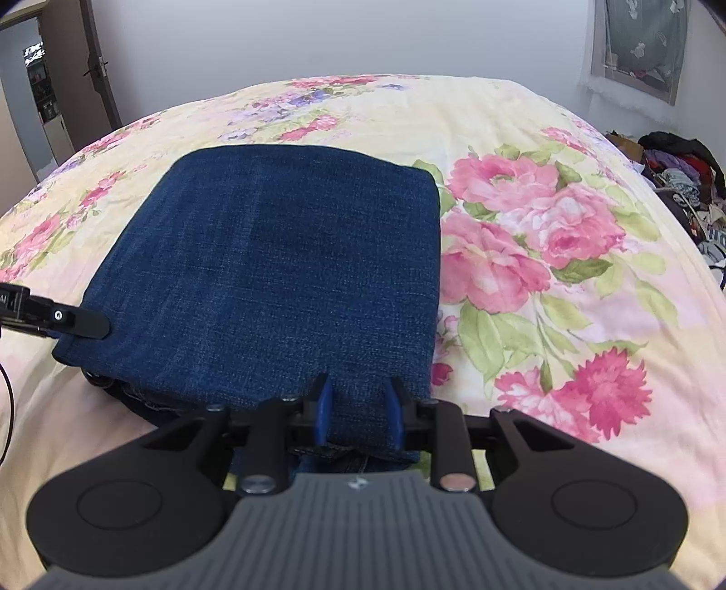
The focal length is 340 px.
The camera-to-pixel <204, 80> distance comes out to 170.5 cm.
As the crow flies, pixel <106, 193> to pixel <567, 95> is 239.2 cm.
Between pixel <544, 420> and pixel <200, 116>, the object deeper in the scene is pixel <200, 116>.
